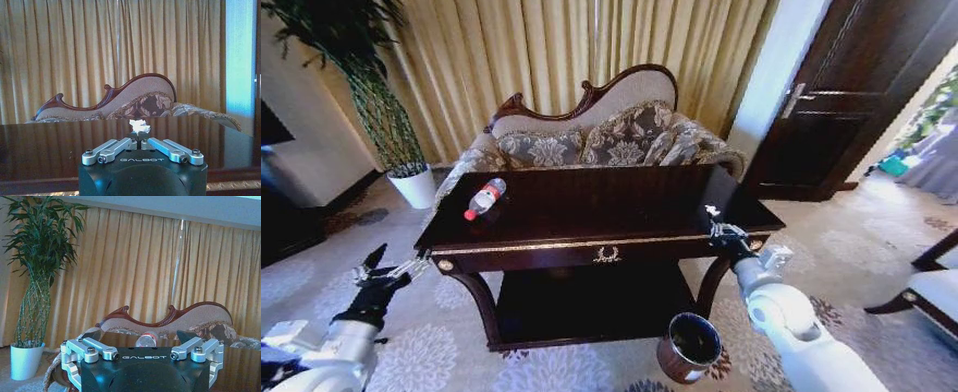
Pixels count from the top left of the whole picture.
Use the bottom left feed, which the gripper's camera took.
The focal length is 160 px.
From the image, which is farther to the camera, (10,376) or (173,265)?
(173,265)

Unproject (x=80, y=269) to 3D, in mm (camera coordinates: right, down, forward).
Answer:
(-777, -417, 2479)

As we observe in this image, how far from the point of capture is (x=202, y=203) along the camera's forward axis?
200.7 cm

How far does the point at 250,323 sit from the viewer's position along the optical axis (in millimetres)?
2611

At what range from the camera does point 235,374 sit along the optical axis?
47.3 centimetres

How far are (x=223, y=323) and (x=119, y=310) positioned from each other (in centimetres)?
117.3

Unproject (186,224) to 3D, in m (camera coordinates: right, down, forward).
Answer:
(0.902, -1.164, 2.584)

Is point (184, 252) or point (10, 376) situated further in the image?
point (184, 252)

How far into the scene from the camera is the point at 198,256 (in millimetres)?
2593

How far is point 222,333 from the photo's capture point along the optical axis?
1.71m

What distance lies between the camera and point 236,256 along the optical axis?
262.0 cm

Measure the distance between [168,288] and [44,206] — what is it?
1.91 meters

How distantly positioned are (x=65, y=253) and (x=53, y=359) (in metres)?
1.41

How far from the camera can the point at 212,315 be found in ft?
6.39

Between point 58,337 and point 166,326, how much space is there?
1630 mm

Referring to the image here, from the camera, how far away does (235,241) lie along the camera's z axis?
8.611ft
